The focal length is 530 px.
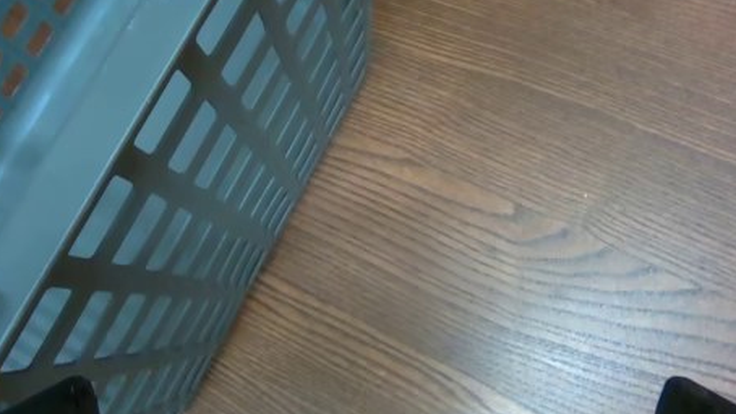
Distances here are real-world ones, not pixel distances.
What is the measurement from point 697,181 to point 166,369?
363 mm

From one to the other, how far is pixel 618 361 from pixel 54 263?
339 mm

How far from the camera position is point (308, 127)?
0.314m

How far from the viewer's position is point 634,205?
368mm

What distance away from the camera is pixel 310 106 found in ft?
0.965

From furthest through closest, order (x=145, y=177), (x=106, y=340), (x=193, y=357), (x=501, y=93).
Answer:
(x=501, y=93)
(x=193, y=357)
(x=106, y=340)
(x=145, y=177)

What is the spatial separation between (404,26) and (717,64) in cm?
23.3

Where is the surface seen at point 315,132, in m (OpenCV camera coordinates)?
(-0.033, -0.046, 0.330)

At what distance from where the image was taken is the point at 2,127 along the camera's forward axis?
15.27 inches

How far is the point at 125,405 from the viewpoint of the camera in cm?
23.4

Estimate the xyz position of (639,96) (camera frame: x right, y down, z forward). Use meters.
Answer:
(0.199, -0.081, 0.386)

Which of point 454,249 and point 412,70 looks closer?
point 454,249

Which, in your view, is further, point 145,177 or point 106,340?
point 106,340

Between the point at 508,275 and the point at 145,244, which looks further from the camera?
the point at 508,275

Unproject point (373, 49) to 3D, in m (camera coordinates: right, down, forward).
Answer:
(0.004, -0.124, 0.420)

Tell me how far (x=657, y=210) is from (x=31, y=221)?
371 mm

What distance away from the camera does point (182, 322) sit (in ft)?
0.836

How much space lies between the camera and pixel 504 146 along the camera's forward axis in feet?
1.275

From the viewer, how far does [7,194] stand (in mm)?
389

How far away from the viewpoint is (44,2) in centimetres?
38.2

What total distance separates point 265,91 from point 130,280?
94 millimetres

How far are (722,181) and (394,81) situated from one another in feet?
0.801

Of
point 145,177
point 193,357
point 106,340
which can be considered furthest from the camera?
point 193,357
